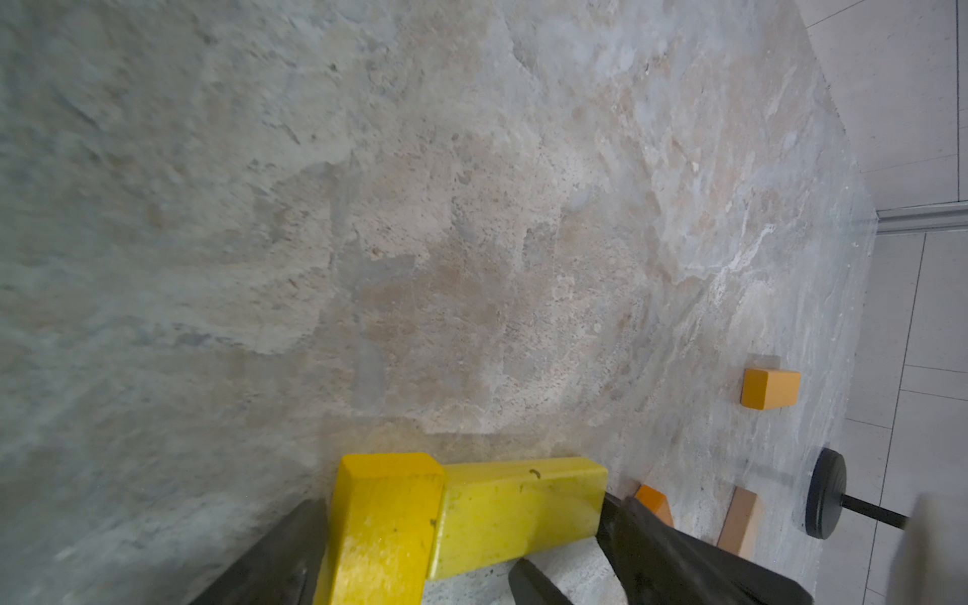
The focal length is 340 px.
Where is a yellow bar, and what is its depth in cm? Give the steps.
Location: (388, 490)
Edges: (330, 521), (432, 541)
Apparent size = √((432 - 330)² + (541 - 521)²) = 104 px
Physical size ≈ 3.0 cm
Depth = focal length · physical size / apparent size = 340 · 3.0 / 104 = 9.8 cm
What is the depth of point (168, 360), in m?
0.074
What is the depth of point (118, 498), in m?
0.071
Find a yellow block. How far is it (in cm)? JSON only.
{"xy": [516, 509], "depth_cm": 11.9}
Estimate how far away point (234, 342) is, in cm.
8.0
